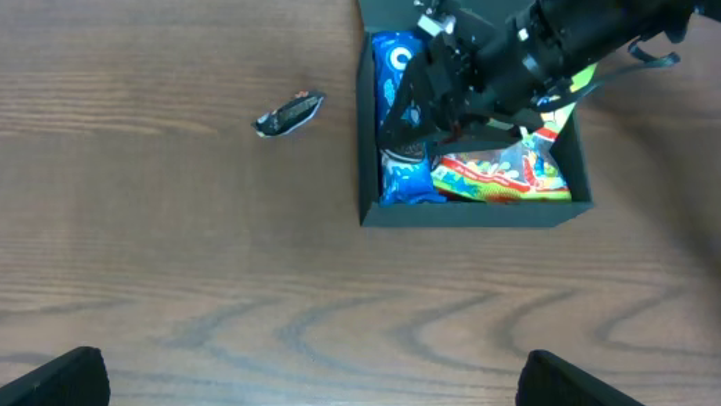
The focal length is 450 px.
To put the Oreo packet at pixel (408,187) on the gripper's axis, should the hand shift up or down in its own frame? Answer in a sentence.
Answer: Go down.
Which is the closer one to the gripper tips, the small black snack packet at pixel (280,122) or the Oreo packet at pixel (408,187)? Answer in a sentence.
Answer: The Oreo packet is closer.
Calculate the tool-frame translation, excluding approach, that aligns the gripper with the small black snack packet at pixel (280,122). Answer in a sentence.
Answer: Move 1.2 inches left and 2.0 inches down.
